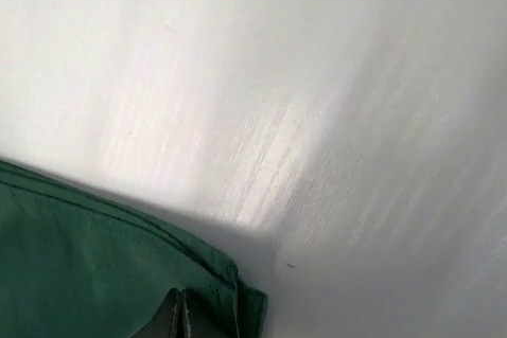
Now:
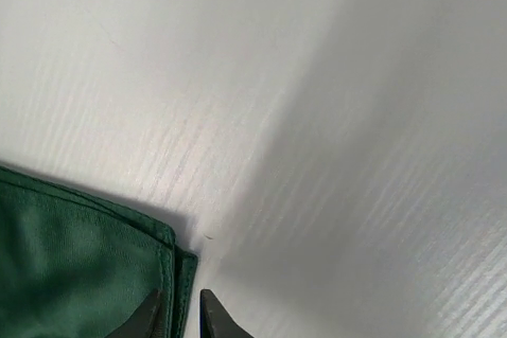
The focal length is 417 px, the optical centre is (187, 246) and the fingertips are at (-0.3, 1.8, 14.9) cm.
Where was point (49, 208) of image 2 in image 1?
[103, 228]
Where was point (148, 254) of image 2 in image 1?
[206, 287]
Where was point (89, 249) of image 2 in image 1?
[145, 277]
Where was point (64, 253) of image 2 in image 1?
[120, 279]
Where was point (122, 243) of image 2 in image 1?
[178, 272]
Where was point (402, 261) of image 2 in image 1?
out of view
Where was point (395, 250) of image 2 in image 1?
out of view
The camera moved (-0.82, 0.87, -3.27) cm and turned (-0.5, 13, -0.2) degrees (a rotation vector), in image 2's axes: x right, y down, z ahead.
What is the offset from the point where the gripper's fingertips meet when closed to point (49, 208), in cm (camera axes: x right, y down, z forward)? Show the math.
In image 1: (103, 228)
Lens distortion: small
Corrected for the turn = (103, 228) rotated by (0.5, -13, 0.2) degrees = (-2, 222)
Shift in x = -2 - 49 = -51 px
Pixels from centre = -2 - 187 = -189 px
Depth = (focal length * move right - pixels from centre * move ahead) / shift = (417 * (-0.82) - (-189) * (-3.27)) / (-51) = (-341.94 - 618.03) / (-51) = -959.97 / (-51) = 18.8 cm
Right of the camera = (x - centre x) * depth / focal length = (49 - 187) * 18.8 / 417 = -6.2 cm
Down from the camera = (y - centre y) * depth / focal length = (208 - 246) * 18.8 / 417 = -1.7 cm
Offset = (right, down, depth) - fingertips = (-6.2, -1.7, 18.8) - (-0.3, 1.8, 14.9) = (-5.9, -3.5, 3.9) cm
Would closing now pinch that exact spot? no
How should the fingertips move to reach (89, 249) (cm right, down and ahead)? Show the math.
In image 1: (145, 277)
Lens distortion: small
Corrected for the turn = (145, 277) rotated by (0.5, -13, 0.2) degrees = (45, 274)
Shift in x = 45 - 89 = -44 px
Pixels from centre = 45 - 187 = -142 px
Depth = (focal length * move right - pixels from centre * move ahead) / shift = (417 * (-0.82) - (-142) * (-3.27)) / (-44) = (-341.94 - 464.34) / (-44) = -806.28 / (-44) = 18.3 cm
Right of the camera = (x - centre x) * depth / focal length = (89 - 187) * 18.3 / 417 = -4.3 cm
Down from the camera = (y - centre y) * depth / focal length = (249 - 246) * 18.3 / 417 = 0.1 cm
Offset = (right, down, depth) - fingertips = (-4.3, 0.1, 18.3) - (-0.3, 1.8, 14.9) = (-4.0, -1.7, 3.4) cm
Would closing now pinch that exact spot? no
